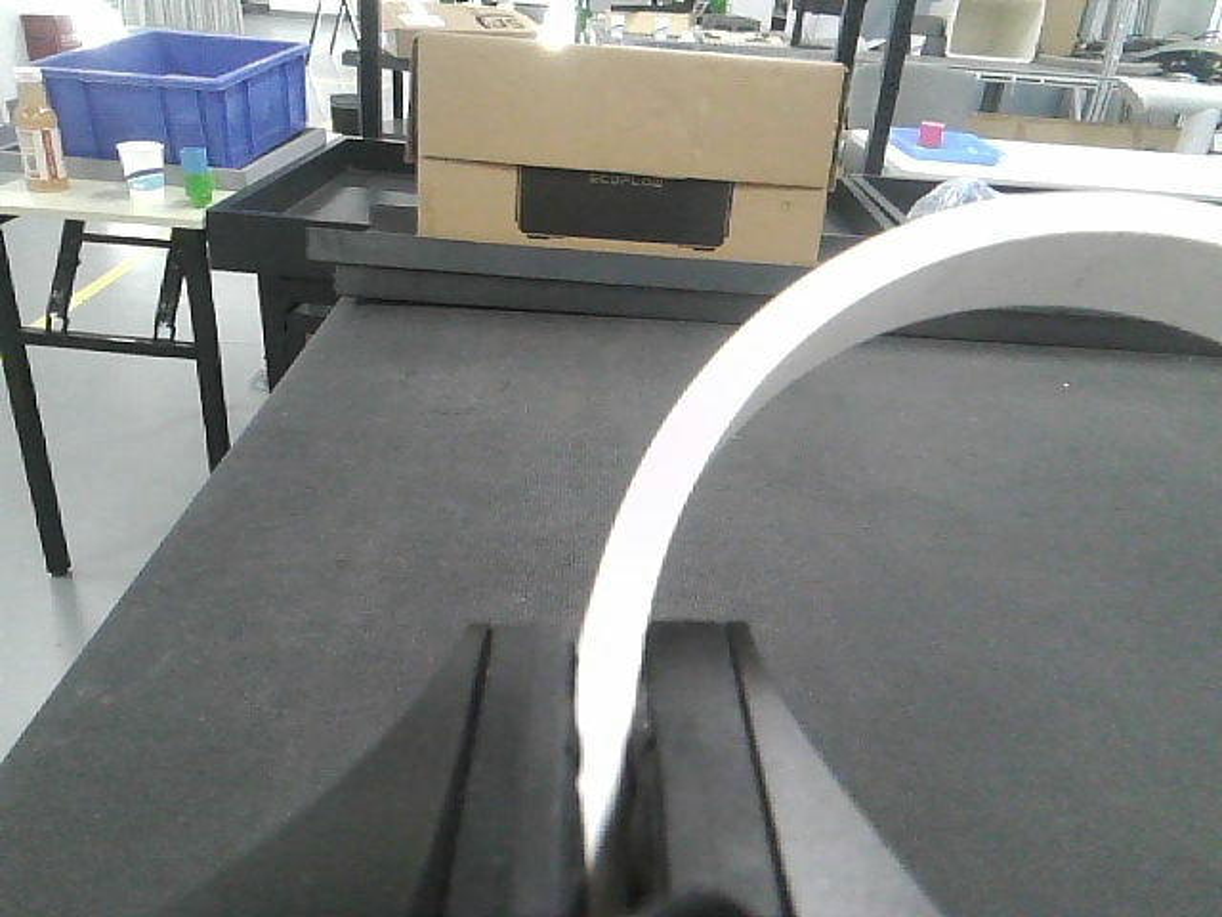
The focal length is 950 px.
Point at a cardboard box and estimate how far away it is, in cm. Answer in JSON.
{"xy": [631, 146], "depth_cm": 104.5}
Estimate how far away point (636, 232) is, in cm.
108.5
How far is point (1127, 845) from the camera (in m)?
0.479
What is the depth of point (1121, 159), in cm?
243.1
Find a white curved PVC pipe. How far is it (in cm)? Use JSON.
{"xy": [766, 363], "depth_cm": 13.3}
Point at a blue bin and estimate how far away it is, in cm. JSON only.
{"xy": [172, 85], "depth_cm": 157.0}
